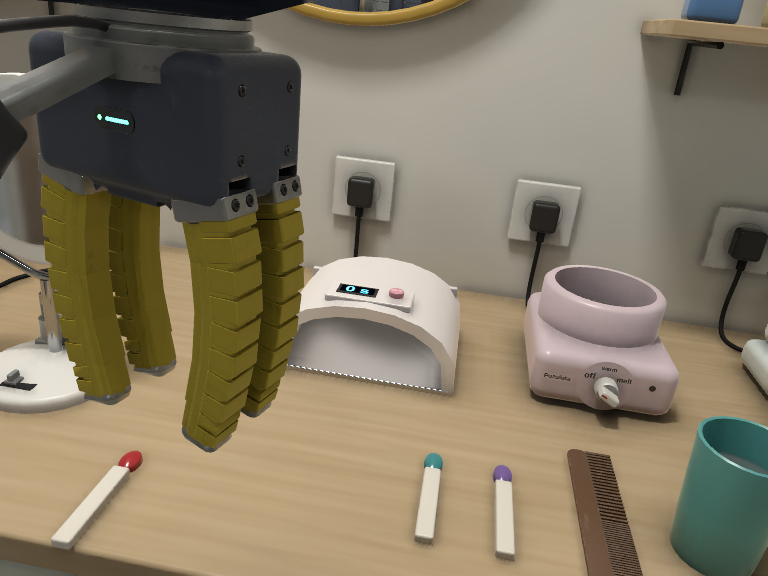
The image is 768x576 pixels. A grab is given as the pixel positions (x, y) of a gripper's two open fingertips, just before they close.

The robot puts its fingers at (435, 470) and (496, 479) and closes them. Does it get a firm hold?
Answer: No

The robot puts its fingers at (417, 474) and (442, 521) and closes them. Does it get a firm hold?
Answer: No

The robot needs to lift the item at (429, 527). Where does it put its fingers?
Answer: [[407, 493], [451, 501]]

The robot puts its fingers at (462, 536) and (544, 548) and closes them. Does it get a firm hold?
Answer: Yes

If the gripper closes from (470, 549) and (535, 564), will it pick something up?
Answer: No

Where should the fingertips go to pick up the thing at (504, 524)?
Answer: [[480, 506], [525, 514]]

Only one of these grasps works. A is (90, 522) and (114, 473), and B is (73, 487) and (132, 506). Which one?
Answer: B

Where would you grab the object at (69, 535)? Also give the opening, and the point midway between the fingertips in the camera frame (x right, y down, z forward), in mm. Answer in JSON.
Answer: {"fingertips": [[79, 492], [124, 501]], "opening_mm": 36, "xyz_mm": [-213, 158, 474]}

